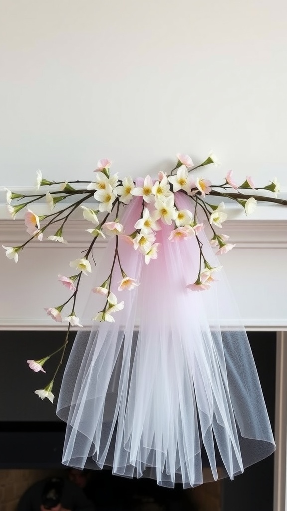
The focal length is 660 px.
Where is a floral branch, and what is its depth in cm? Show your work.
Position in the image: (142, 232)
Edge pixels: (15, 261), (274, 179)
Size in the image = √((274 - 15)² + (261 - 179)²) = 272 px
Actual size ≈ 53.6 cm
Distance from the camera = focal length × actual size / size in the image = 660 × 53.6 / 272 = 130.1 cm
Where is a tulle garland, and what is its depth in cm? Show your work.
Position in the image: (165, 374)
Edge pixels: (169, 484), (176, 194)
Size in the image = √((176 - 169)² + (484 - 194)²) = 290 px
Actual size ≈ 58.4 cm
Distance from the camera = focal length × actual size / size in the image = 660 × 58.4 / 290 = 132.9 cm
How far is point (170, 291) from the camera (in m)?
1.334
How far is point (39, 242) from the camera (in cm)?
142.5
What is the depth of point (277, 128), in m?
1.441
